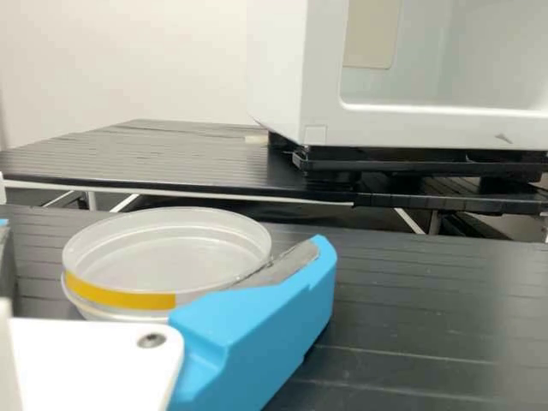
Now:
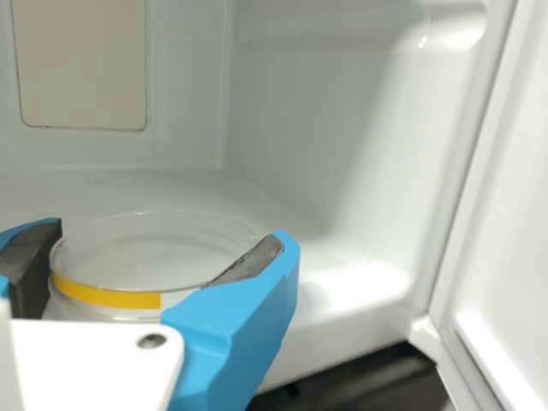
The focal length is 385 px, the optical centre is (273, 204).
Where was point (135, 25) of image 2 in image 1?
out of view
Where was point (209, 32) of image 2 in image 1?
out of view
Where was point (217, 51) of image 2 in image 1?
out of view
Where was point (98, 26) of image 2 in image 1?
out of view
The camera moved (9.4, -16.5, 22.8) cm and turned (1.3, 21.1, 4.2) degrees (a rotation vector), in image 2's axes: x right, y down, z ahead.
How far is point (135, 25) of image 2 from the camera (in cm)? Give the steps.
Match in image 1: out of view, so can't triangulate
Depth by eye ≈ 33.1 cm
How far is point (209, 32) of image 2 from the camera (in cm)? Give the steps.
Match in image 1: out of view, so can't triangulate
Depth by eye ≈ 36.1 cm
